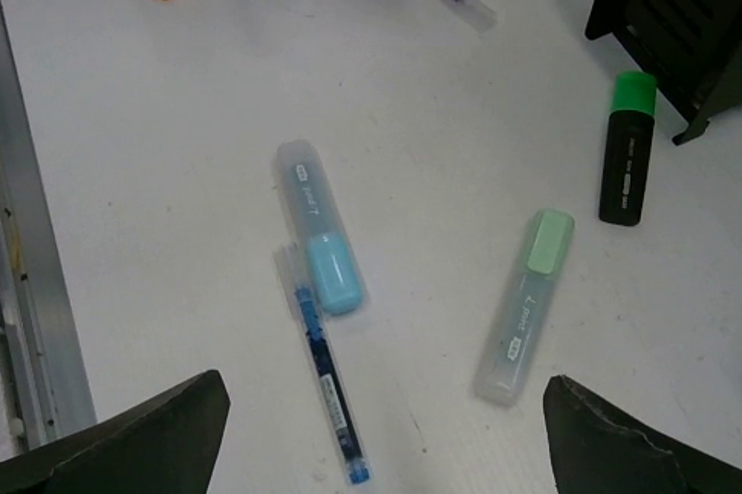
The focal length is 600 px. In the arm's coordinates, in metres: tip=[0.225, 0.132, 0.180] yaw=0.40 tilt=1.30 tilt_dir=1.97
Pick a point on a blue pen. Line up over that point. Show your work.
Blue pen: pixel (331, 384)
Spot straight below the gripper: (393, 490)
Gap right in the image ≈ -0.033 m
Gap up in the image ≈ 0.052 m
Image right, in the arm's axes = (cos(yaw), sin(yaw)) = (cos(0.40), sin(0.40)) = (0.921, 0.389)
Image up, in the arm's axes = (-sin(yaw), cos(yaw)) = (-0.389, 0.921)
Move = gap right × image right + gap up × image up = -0.033 × (0.921, 0.389) + 0.052 × (-0.389, 0.921) = (-0.051, 0.035) m
New position = tip + move = (0.225, 0.132) + (-0.051, 0.035) = (0.174, 0.167) m
Length of the move = √((-0.051)² + 0.035²) = 0.062 m
Lined up before the move (within 0.02 m)? 0.062 ≥ 0.02, so no
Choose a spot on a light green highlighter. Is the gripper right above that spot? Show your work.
Light green highlighter: pixel (527, 302)
Spot straight below the gripper: (393, 490)
Gap right in the image ≈ 0.070 m
Gap up in the image ≈ 0.097 m
Image right, in the arm's axes = (cos(yaw), sin(yaw)) = (cos(0.40), sin(0.40)) = (0.921, 0.389)
Image up, in the arm's axes = (-sin(yaw), cos(yaw)) = (-0.389, 0.921)
Move = gap right × image right + gap up × image up = 0.070 × (0.921, 0.389) + 0.097 × (-0.389, 0.921) = (0.027, 0.117) m
New position = tip + move = (0.225, 0.132) + (0.027, 0.117) = (0.252, 0.249) m
Length of the move = √(0.027² + 0.117²) = 0.120 m
Lined up (within 0.02 m)? 0.120 ≥ 0.02, so no
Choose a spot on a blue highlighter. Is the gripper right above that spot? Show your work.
Blue highlighter: pixel (320, 247)
Spot straight below the gripper: (393, 490)
Gap right in the image ≈ -0.042 m
Gap up in the image ≈ 0.129 m
Image right, in the arm's axes = (cos(yaw), sin(yaw)) = (cos(0.40), sin(0.40)) = (0.921, 0.389)
Image up, in the arm's axes = (-sin(yaw), cos(yaw)) = (-0.389, 0.921)
Move = gap right × image right + gap up × image up = -0.042 × (0.921, 0.389) + 0.129 × (-0.389, 0.921) = (-0.089, 0.102) m
New position = tip + move = (0.225, 0.132) + (-0.089, 0.102) = (0.136, 0.234) m
Length of the move = √((-0.089)² + 0.102²) = 0.135 m
Lined up (within 0.02 m)? 0.135 ≥ 0.02, so no
